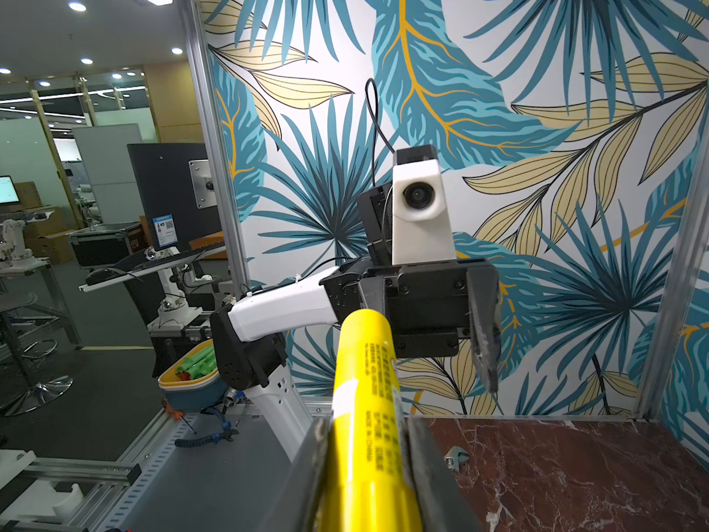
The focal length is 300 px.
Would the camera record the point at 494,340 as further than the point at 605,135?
No

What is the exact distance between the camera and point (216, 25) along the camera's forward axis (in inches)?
23.06

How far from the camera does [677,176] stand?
1.899 feet

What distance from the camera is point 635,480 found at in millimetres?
590

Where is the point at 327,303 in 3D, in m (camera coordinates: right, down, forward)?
(-0.031, 0.040, 0.350)

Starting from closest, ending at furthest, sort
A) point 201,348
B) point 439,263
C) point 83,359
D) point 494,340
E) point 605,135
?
point 494,340, point 439,263, point 605,135, point 201,348, point 83,359

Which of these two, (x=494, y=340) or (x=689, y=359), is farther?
(x=689, y=359)

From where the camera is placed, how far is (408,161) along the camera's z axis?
7.57 inches

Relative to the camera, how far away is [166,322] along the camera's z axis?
1.254 m

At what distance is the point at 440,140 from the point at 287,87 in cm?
32.7

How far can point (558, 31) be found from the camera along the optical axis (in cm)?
51.9

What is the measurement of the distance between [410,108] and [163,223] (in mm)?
607

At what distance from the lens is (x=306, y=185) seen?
0.674 m

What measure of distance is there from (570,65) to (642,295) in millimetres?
510

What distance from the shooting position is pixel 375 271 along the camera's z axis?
0.240m

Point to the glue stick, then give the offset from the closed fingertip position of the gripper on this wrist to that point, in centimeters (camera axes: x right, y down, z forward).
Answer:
[363, 391], offset (-0.2, -1.4, -0.5)

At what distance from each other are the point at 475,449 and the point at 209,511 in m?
0.583

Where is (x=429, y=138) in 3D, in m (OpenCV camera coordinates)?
(0.155, -0.246, 0.607)
